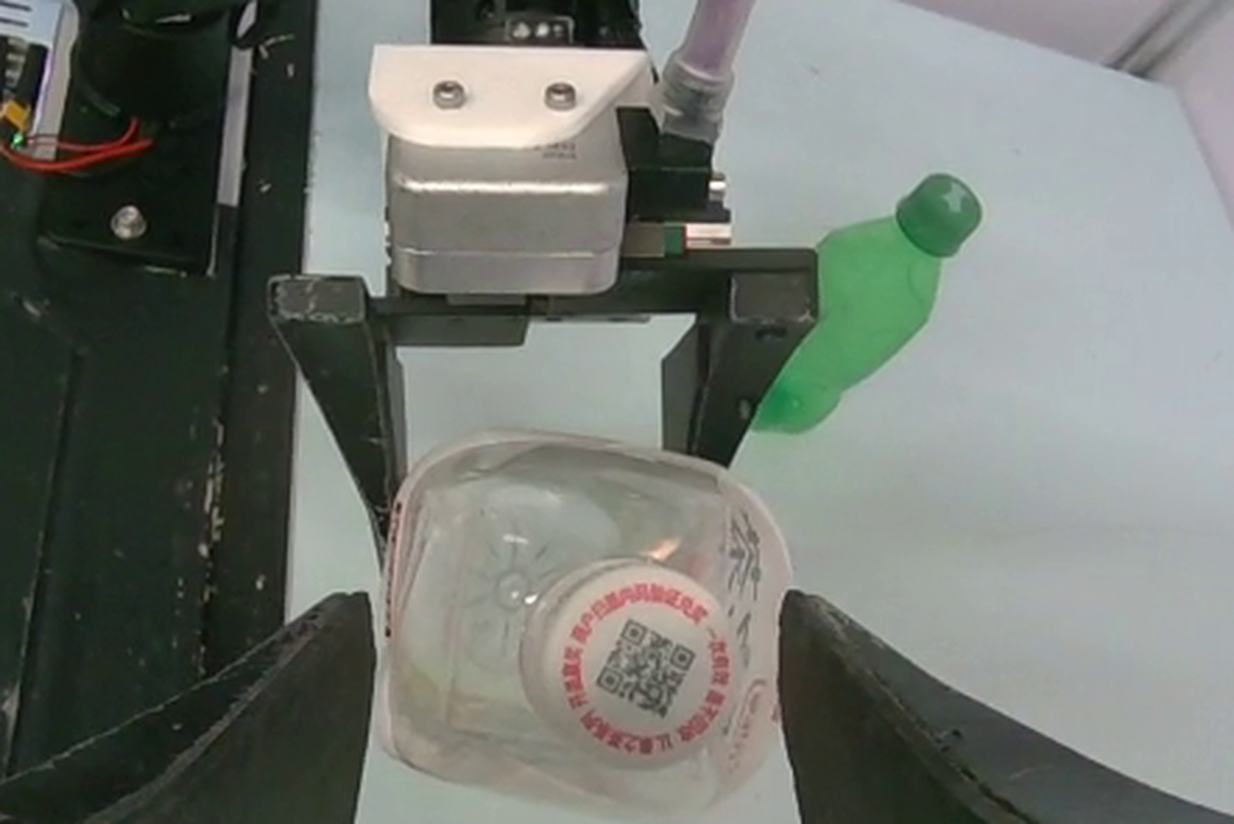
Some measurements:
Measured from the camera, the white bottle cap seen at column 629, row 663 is 157 mm away.
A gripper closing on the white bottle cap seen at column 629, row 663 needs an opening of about 31 mm.
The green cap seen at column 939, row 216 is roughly 31 mm across.
